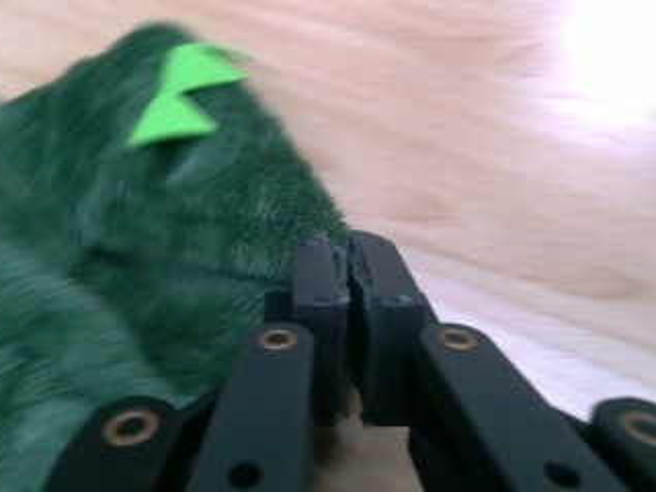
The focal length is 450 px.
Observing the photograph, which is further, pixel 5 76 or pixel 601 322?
pixel 5 76

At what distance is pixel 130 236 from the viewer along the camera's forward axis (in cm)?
11.2

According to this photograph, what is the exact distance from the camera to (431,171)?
0.420 feet

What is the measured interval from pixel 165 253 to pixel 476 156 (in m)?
0.089

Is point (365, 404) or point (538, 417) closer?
point (538, 417)

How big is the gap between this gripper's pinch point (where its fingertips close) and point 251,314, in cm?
2.7

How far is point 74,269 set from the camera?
11.2 centimetres

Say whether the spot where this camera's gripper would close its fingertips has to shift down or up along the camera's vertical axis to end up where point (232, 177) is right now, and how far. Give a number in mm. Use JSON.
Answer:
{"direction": "up", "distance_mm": 24}

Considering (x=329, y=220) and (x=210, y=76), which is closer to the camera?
(x=329, y=220)

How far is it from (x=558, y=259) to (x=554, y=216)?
0.012 metres

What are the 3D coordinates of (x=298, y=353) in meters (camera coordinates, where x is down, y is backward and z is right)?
(0.016, -0.066, -0.004)

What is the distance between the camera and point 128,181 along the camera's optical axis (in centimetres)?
12.0

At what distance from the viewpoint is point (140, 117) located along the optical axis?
5.28 inches

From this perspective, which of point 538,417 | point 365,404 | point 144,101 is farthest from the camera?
point 144,101

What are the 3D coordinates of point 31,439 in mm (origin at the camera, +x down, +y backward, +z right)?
(40, -88, -61)

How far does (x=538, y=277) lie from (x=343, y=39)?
0.098m

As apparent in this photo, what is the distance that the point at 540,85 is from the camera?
13.7 centimetres

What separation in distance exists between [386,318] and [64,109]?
0.131 metres

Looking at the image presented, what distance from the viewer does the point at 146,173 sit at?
0.399 feet

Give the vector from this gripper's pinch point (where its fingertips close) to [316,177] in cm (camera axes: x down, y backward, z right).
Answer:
(-2.4, -0.3, -0.6)

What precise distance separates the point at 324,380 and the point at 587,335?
7.0cm

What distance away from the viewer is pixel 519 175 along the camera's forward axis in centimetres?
12.6

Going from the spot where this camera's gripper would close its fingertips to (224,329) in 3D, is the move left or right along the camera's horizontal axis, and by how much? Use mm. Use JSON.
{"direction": "left", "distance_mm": 26}

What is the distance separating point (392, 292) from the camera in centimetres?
7.8

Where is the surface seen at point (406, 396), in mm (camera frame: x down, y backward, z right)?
(25, -75, 13)

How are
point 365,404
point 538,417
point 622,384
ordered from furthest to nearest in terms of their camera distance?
point 622,384 > point 365,404 > point 538,417
